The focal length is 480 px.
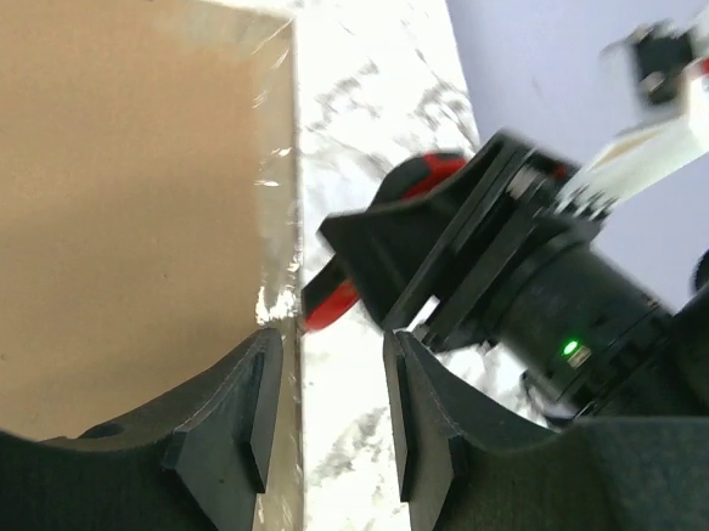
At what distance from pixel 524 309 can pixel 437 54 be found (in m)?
0.457

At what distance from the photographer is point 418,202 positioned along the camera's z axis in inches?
8.31

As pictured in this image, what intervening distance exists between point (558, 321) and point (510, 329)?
0.067ft

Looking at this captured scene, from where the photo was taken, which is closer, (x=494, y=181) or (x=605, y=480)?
(x=605, y=480)

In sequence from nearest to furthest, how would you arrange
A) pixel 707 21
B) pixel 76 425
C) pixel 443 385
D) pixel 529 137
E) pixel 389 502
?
pixel 443 385
pixel 707 21
pixel 76 425
pixel 389 502
pixel 529 137

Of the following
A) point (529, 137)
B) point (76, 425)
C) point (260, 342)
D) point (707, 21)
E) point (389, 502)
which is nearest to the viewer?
point (260, 342)

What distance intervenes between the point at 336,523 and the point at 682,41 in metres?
0.391

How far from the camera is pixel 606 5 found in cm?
50.8

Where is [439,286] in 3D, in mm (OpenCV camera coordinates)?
(38, 9, 211)

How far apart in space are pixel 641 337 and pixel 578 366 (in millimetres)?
23

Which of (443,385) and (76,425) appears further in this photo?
(76,425)

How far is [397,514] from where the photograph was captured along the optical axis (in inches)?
17.48

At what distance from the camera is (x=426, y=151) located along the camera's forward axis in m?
0.527

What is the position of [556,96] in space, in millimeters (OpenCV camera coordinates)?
(239, -200, 567)

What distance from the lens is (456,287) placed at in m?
0.211

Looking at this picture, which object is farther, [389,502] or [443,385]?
[389,502]

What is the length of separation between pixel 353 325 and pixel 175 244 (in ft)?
0.720

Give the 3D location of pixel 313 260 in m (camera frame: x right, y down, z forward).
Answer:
(-0.034, -0.004, 0.399)

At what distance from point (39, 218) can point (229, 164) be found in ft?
0.313

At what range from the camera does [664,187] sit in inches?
20.77

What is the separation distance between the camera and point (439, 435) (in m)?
0.071

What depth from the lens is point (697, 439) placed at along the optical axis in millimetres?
32

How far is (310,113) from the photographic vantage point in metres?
0.411
